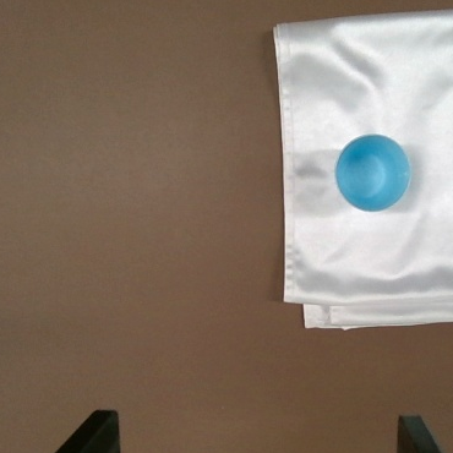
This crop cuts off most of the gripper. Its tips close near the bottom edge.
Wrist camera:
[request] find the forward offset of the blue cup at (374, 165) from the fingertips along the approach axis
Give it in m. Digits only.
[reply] 0.310
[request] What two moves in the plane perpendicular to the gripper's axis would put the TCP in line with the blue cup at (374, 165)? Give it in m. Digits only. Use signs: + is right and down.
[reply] 0.092, -0.125
